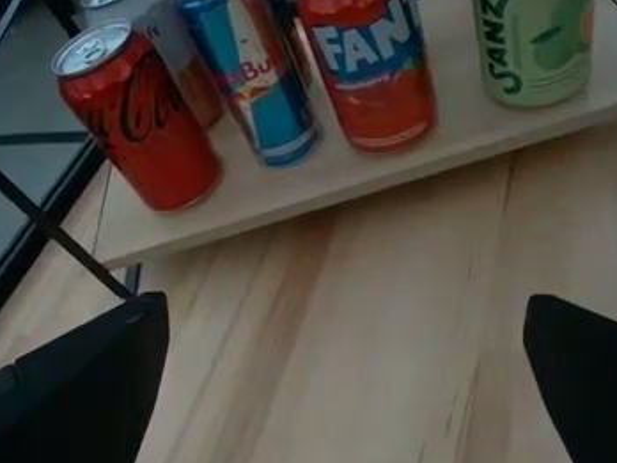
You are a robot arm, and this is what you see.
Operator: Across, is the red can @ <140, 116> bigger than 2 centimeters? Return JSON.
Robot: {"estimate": true}
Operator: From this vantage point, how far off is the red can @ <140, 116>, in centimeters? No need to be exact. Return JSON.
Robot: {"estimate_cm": 35}
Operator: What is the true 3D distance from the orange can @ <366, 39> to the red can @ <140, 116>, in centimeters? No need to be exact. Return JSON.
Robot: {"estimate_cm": 14}
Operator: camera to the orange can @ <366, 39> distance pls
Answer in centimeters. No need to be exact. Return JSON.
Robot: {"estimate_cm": 31}
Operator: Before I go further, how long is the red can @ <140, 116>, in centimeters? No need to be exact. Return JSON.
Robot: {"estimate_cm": 13}
